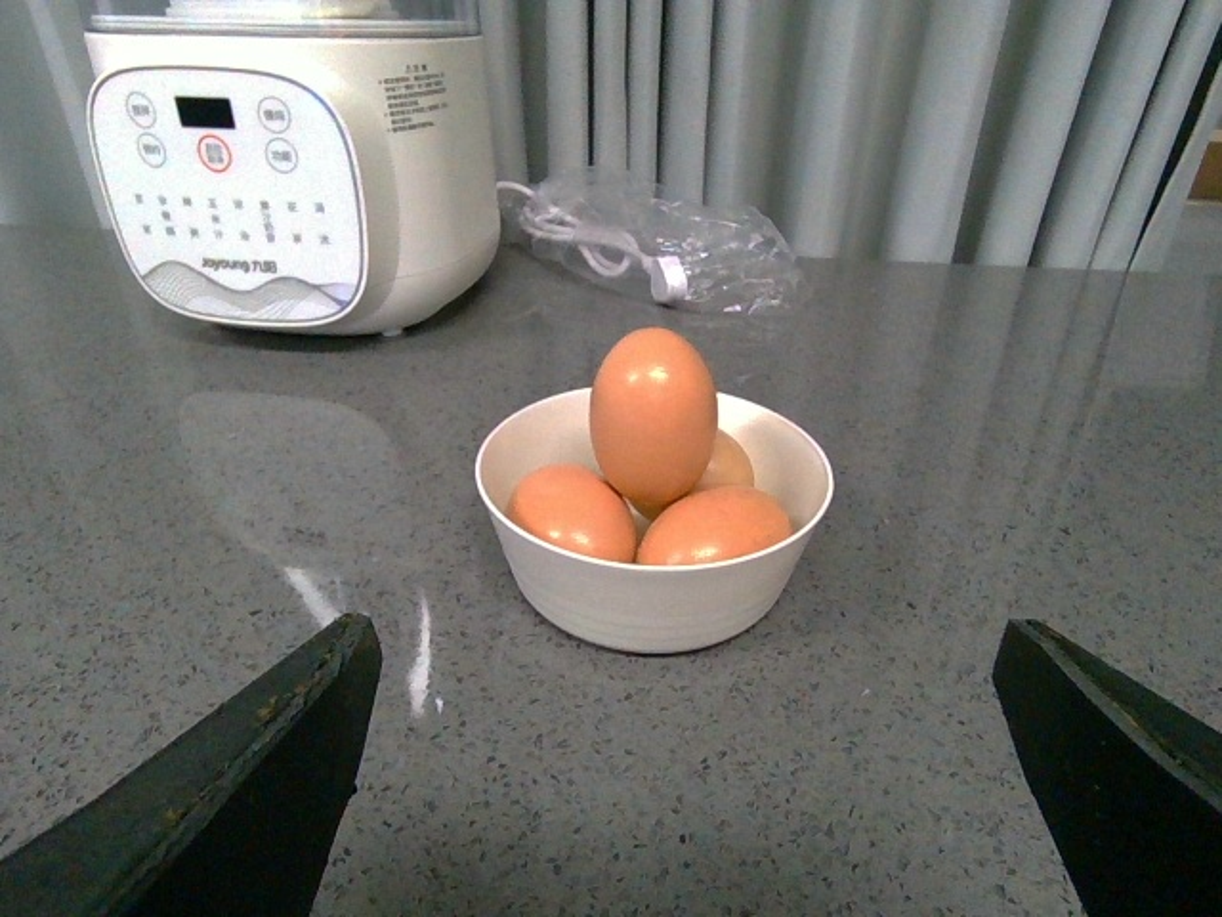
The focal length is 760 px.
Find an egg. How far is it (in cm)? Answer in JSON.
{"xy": [562, 505], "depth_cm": 24.3}
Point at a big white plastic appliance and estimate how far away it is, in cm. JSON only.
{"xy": [294, 148], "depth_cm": 37.3}
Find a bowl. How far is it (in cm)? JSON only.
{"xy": [621, 606], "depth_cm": 21.9}
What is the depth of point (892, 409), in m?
0.40
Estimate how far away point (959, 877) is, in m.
0.18
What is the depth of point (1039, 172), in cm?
60.8
